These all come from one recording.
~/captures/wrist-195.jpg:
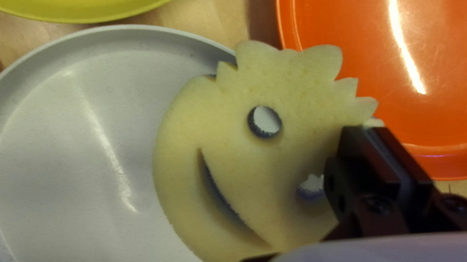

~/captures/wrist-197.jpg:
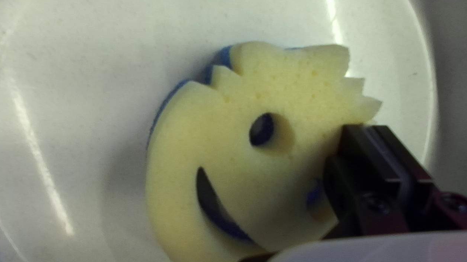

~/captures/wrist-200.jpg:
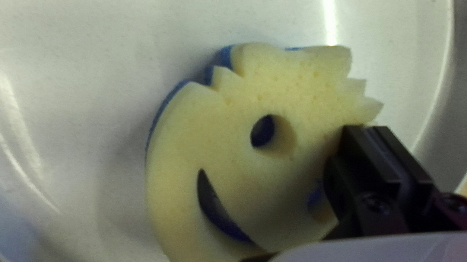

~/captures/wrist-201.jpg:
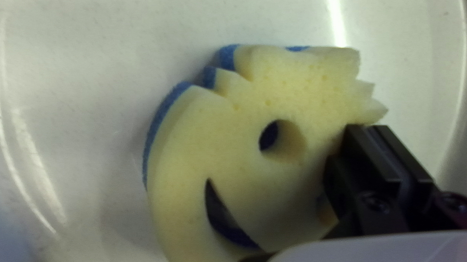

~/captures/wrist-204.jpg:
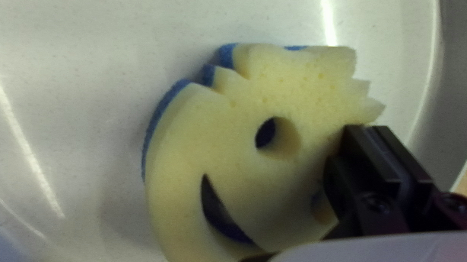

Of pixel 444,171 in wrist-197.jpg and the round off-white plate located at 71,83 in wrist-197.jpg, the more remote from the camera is pixel 444,171 in wrist-197.jpg.
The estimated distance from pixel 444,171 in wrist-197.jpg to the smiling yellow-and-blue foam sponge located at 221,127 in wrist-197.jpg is 0.13 m.
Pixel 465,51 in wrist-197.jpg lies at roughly 0.20 m from the camera.
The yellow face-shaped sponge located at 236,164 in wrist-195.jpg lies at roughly 0.16 m from the camera.
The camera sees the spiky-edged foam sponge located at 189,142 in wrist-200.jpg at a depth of 0.14 m.
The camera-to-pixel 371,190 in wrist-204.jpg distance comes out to 0.12 m.
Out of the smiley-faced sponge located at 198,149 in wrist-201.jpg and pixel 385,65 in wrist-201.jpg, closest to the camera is the smiley-faced sponge located at 198,149 in wrist-201.jpg.
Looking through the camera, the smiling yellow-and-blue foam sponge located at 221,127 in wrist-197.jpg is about 0.14 m away.
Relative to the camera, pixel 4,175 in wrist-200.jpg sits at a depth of 0.16 m.
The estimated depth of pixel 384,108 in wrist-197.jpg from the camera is 0.20 m.
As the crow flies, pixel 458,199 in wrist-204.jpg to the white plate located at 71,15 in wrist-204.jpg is 0.14 m.
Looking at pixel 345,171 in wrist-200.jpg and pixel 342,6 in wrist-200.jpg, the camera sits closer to pixel 345,171 in wrist-200.jpg.
